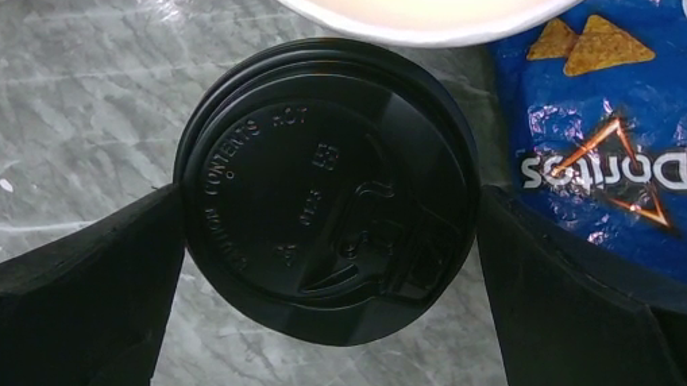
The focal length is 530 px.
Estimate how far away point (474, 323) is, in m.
0.284
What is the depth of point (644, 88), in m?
0.196
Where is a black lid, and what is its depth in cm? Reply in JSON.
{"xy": [325, 173], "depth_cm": 14.0}
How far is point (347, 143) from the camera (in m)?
0.138
